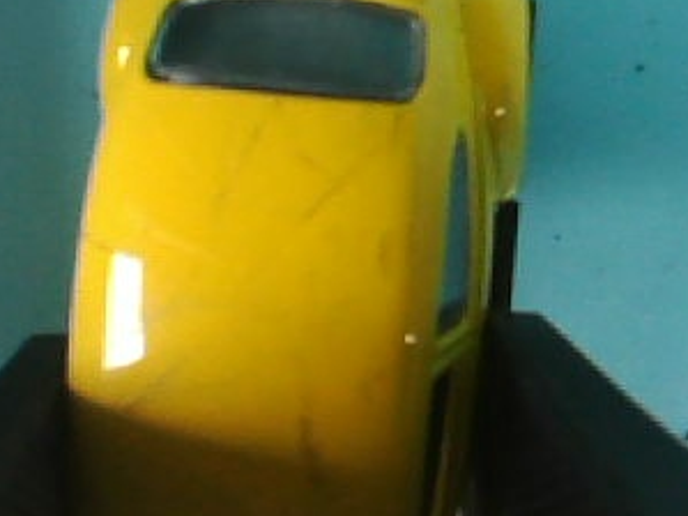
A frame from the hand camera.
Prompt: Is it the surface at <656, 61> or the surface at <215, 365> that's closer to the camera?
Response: the surface at <215, 365>

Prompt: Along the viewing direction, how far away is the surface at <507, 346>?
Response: ~107mm

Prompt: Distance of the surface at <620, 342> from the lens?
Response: ~153mm

